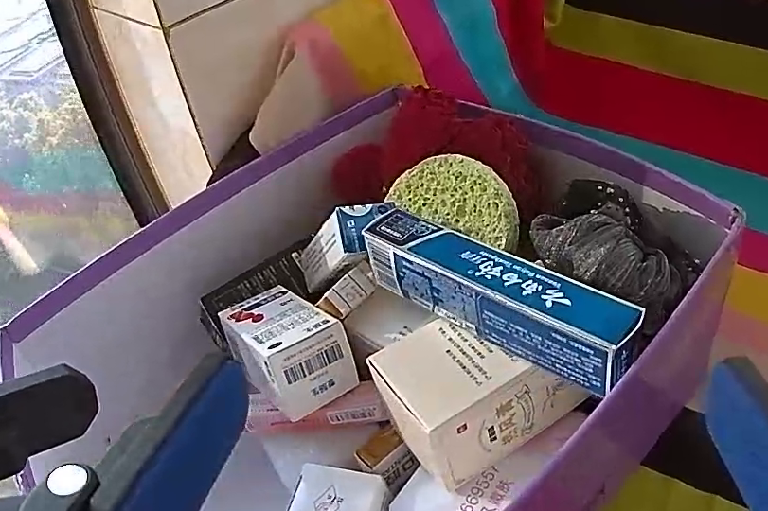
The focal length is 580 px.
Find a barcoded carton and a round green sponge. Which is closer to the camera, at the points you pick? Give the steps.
Barcoded carton: at (291, 351), depth ≈ 28.3 cm
Round green sponge: at (449, 176), depth ≈ 34.0 cm
Compare the depths: 28.3 < 34.0
Answer: barcoded carton
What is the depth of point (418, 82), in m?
0.423
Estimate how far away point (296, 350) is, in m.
0.285
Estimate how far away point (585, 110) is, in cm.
56.2
